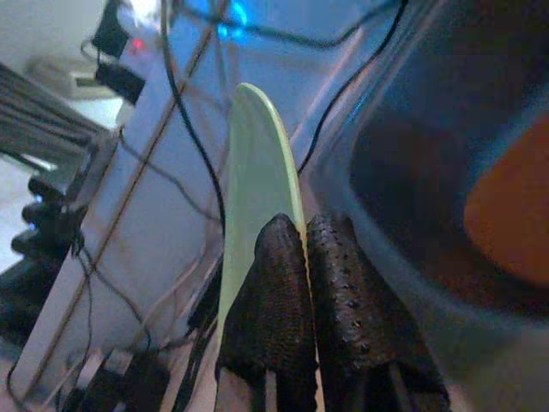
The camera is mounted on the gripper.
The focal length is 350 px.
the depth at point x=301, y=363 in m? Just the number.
0.058
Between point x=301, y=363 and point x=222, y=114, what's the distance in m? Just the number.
0.434
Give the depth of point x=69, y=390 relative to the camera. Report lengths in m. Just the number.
0.579
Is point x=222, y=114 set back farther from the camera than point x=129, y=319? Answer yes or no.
no
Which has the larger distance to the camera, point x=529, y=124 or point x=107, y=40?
point x=107, y=40
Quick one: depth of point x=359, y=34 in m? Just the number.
0.424
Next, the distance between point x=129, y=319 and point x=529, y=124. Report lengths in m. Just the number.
0.618
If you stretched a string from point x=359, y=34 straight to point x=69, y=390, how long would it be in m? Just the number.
0.696
